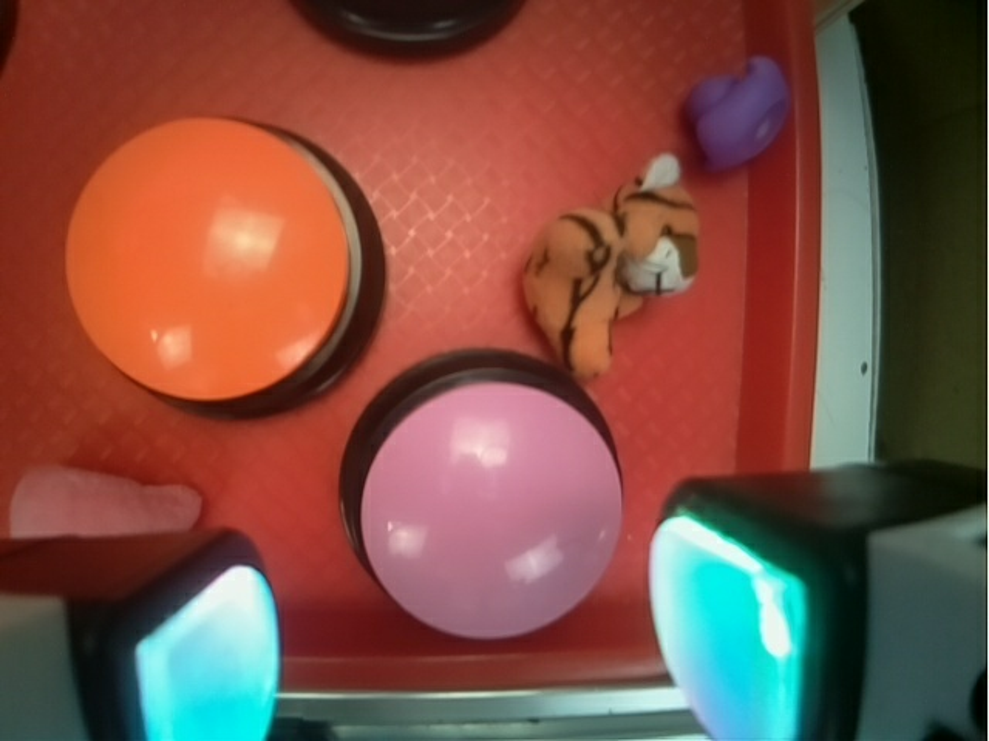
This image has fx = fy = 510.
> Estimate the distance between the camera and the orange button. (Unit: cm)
From where the picture was taken, the orange button is about 12.1 centimeters away.
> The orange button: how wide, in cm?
In reality, the orange button is 7.0 centimeters wide.
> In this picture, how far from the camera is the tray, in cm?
In this image, the depth of the tray is roughly 15.8 centimeters.
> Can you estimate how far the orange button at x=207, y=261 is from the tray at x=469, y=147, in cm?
As the crow flies, the tray at x=469, y=147 to the orange button at x=207, y=261 is 8.5 centimeters.
